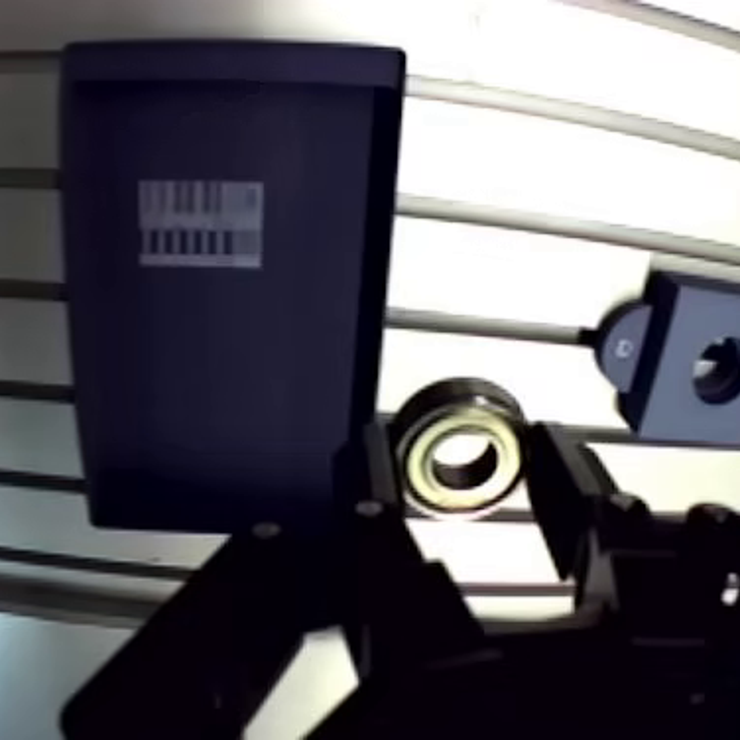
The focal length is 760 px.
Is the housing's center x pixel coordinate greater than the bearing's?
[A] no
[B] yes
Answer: [B]
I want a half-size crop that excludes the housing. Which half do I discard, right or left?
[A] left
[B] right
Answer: [B]
